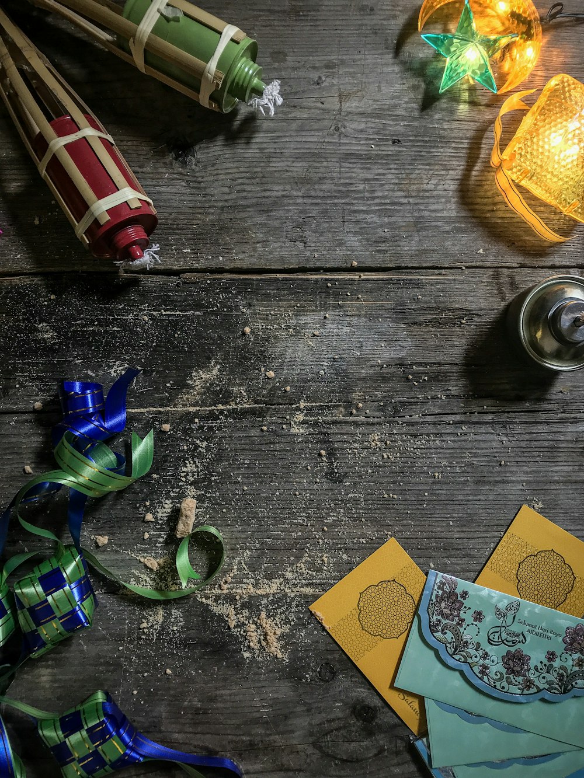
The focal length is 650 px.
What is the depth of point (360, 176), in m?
0.52
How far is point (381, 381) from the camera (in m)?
0.52
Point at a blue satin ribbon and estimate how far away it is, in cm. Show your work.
Position in the image: (93, 410)
Edges: (53, 440), (139, 373)
Size in the image = sqrt((139 - 53)^2 + (440 - 373)^2) = 109 px
Physical size ≈ 8.2 cm
Depth = focal length * physical size / size in the image = 650 * 8.2 / 109 = 48.9 cm
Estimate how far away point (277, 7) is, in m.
0.51
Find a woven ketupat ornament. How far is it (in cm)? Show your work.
Position in the image: (55, 602)
Edges: (30, 656), (76, 550)
Size in the image = sqrt((76 - 30)^2 + (656 - 550)^2) = 116 px
Physical size ≈ 8.3 cm
Depth = focal length * physical size / size in the image = 650 * 8.3 / 116 = 46.5 cm
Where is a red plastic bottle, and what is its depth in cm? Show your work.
Position in the image: (121, 215)
Edges: (55, 119), (140, 257)
Size in the image = sqrt((140 - 55)^2 + (257 - 119)^2) = 162 px
Physical size ≈ 11.6 cm
Depth = focal length * physical size / size in the image = 650 * 11.6 / 162 = 46.5 cm
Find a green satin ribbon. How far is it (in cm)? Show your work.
Position in the image: (100, 486)
Edges: (55, 457), (205, 584)
Size in the image = sqrt((205 - 55)^2 + (584 - 457)^2) = 197 px
Physical size ≈ 14.5 cm
Depth = focal length * physical size / size in the image = 650 * 14.5 / 197 = 47.8 cm
